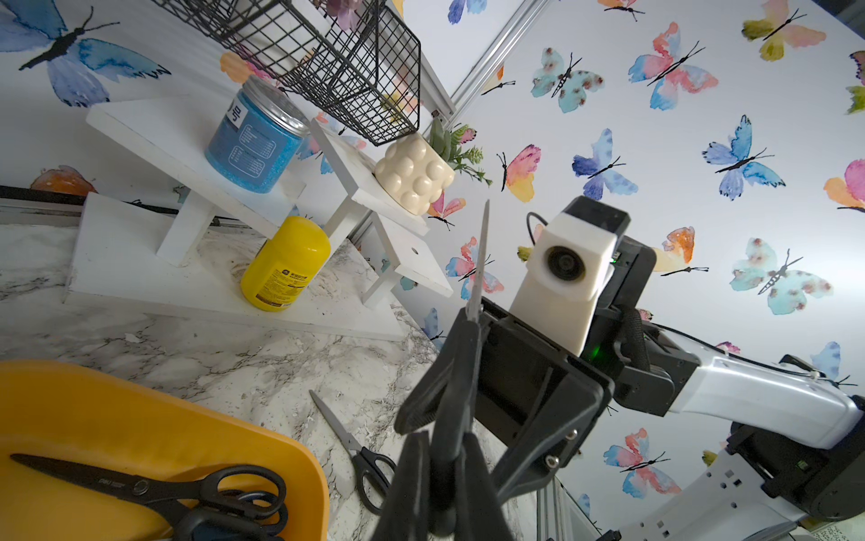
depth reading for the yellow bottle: 380 mm
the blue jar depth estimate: 284 mm
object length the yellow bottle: 130 mm
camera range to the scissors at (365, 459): 387 mm
